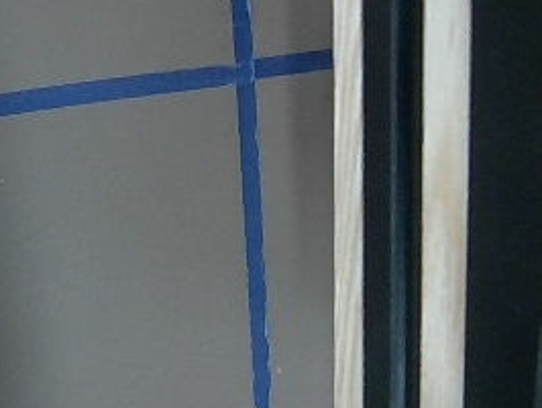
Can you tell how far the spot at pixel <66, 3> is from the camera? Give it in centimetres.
approximately 39.8cm
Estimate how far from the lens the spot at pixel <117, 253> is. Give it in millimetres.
approximately 442mm
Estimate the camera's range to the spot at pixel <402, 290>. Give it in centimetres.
approximately 21.3cm
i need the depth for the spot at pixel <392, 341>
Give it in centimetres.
approximately 21.7cm
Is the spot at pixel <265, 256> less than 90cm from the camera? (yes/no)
yes
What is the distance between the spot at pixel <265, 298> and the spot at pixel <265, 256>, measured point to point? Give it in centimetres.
approximately 2.2cm
